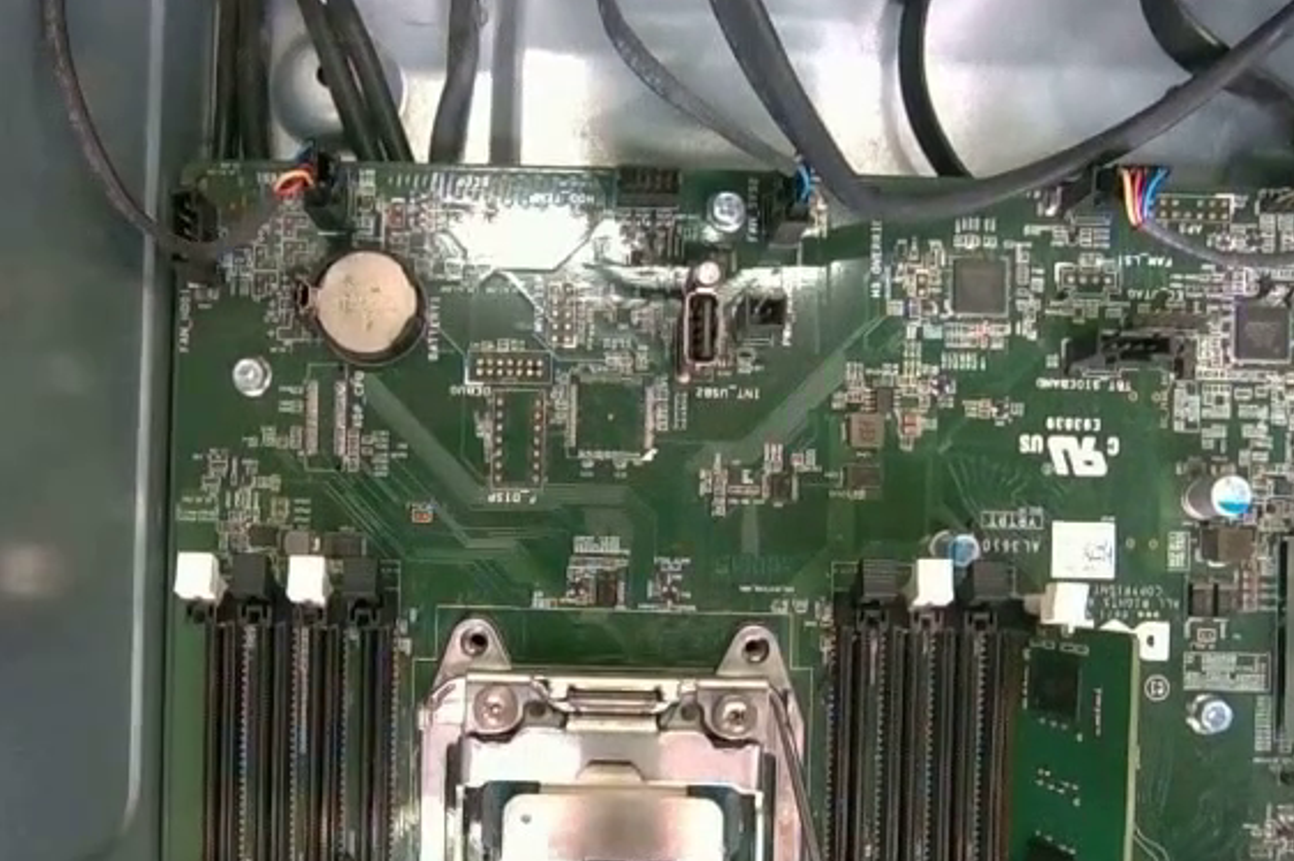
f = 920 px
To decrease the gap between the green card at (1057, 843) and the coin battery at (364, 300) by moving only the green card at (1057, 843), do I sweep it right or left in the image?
left

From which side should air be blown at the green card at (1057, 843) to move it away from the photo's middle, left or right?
left

